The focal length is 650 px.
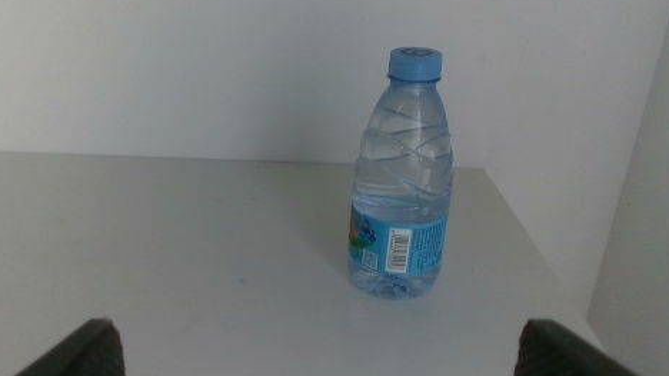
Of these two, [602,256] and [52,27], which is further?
[602,256]

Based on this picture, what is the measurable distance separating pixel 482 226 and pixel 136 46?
0.356 m

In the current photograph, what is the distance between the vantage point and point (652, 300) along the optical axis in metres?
0.641

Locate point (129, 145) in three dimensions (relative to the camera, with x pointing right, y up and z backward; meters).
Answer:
(-0.207, 0.043, -0.641)

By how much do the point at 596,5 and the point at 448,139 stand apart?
286mm

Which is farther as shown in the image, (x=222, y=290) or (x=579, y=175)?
(x=579, y=175)

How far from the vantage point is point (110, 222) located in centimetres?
52.6

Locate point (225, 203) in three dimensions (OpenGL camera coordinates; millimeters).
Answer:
(-98, -14, -575)

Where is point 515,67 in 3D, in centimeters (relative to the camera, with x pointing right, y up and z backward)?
(17.2, 11.5, -63.3)

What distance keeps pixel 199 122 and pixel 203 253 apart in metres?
0.187

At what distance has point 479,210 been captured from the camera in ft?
1.988

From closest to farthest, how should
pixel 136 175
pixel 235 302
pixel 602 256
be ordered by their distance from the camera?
pixel 235 302 < pixel 136 175 < pixel 602 256

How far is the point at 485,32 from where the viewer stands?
0.615 m

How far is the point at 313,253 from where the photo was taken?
1.666 ft

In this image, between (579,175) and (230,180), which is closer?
(230,180)

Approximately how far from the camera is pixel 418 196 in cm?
41.7

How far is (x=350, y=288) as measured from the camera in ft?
1.534

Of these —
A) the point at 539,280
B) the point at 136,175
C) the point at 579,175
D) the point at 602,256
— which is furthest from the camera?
the point at 602,256

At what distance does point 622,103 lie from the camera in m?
0.658

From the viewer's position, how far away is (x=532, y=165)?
683 millimetres

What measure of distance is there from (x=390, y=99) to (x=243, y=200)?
0.738 ft

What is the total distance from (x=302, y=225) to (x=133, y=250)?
0.142 metres

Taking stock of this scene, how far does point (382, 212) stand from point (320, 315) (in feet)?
0.267
